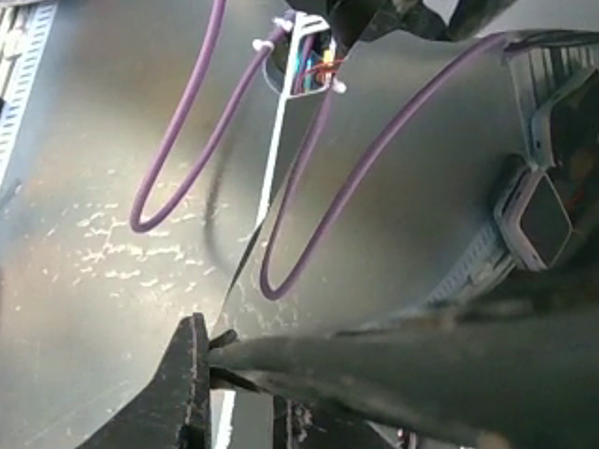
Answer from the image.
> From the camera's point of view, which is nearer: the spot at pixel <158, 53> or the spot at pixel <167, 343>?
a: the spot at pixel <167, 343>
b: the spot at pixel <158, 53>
a
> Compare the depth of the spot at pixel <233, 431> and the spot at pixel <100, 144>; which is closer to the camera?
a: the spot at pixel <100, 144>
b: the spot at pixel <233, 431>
b
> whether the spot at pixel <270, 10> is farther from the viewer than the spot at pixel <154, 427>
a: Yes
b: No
a
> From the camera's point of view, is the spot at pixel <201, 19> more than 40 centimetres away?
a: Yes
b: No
a
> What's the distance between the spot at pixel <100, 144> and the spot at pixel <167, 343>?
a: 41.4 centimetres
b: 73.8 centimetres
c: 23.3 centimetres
c
